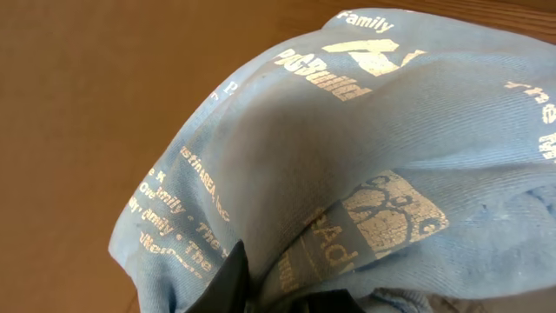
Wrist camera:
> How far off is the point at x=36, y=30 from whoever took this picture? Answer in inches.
9.2 in
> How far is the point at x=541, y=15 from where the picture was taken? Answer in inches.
12.0 in
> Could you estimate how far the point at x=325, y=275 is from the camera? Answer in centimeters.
7.0 cm
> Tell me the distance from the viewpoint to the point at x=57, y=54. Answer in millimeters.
248 mm
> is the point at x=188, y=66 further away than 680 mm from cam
No
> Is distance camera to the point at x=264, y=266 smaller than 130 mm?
Yes
